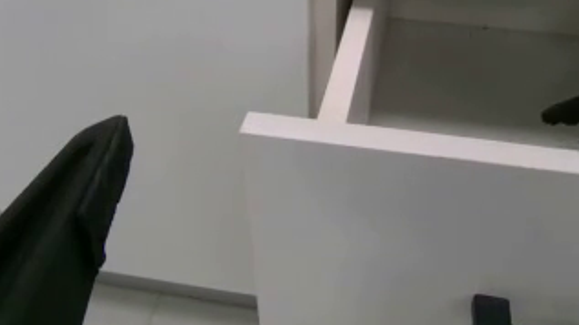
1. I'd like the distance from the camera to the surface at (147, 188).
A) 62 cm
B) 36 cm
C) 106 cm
A
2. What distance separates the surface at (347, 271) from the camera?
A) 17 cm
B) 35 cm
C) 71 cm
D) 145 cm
B
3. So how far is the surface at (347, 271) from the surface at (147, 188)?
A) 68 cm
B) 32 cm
B
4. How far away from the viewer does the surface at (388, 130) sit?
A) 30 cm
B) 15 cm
A
